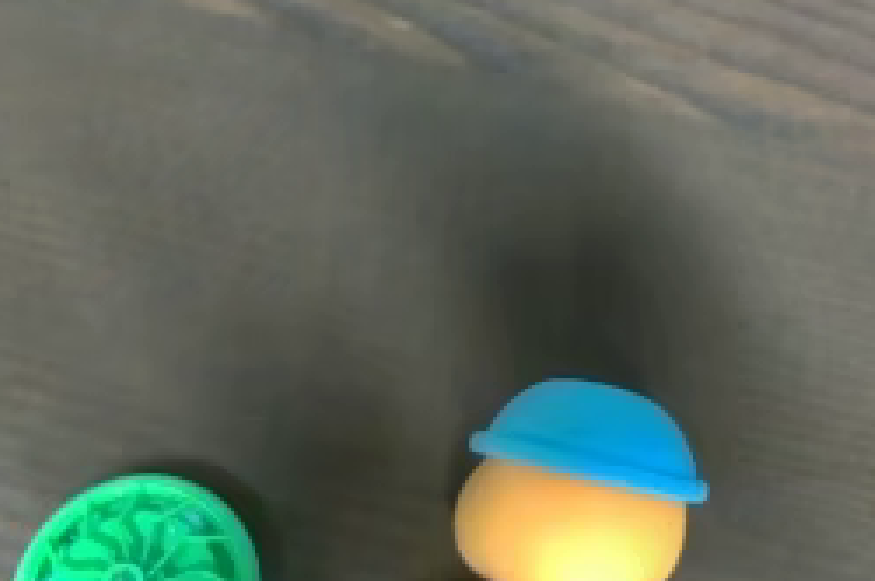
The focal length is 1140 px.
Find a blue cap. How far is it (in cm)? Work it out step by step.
Position in the image: (579, 428)
Edge pixels: (503, 409), (691, 455)
Size in pixels = √((691 − 503)² + (455 − 409)²) = 194 px
Physical size ≈ 4.3 cm
Depth = focal length × physical size ÷ size in pixels = 1140 × 4.3 ÷ 194 = 25.3 cm
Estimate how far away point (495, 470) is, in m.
0.25
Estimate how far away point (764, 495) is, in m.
0.29
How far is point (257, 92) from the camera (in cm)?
32.5
